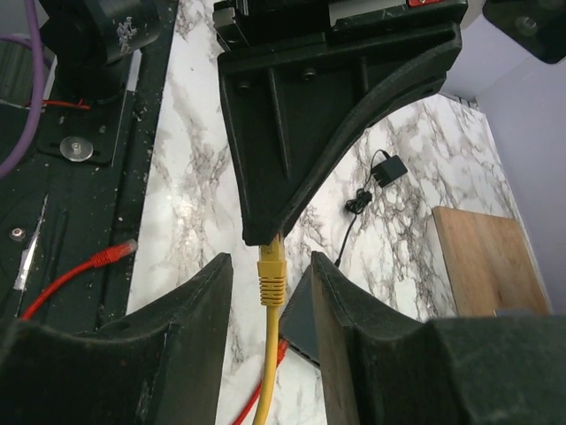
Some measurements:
how much further forward from the fingertips to the yellow plug located at <271, 265>
0.9 centimetres more.

